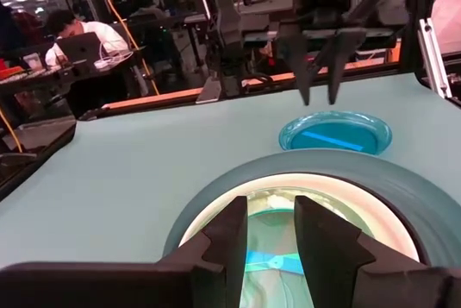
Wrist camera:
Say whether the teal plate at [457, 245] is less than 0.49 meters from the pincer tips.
yes
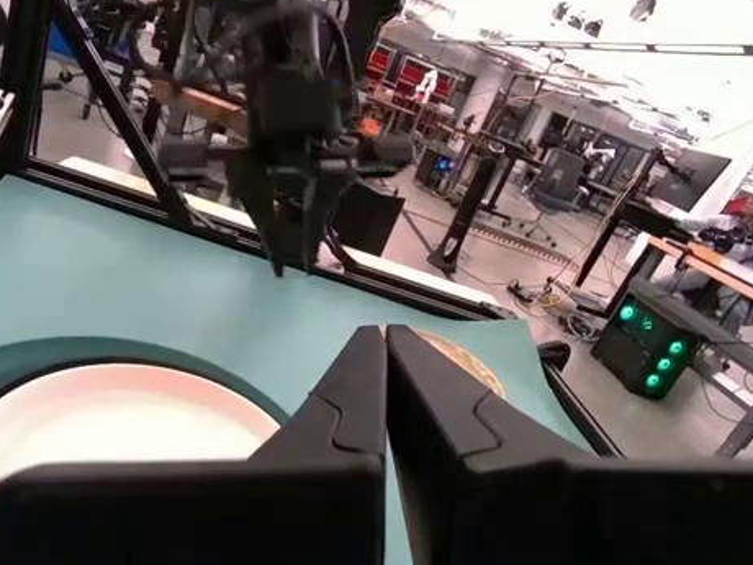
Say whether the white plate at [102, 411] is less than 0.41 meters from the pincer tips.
yes
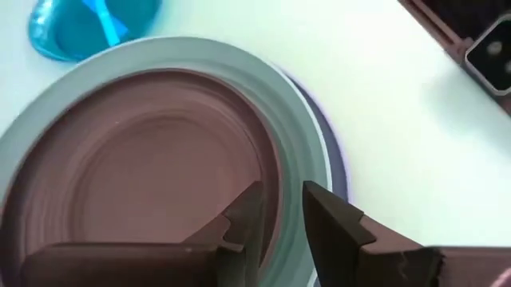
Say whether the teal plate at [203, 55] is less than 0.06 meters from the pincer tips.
no
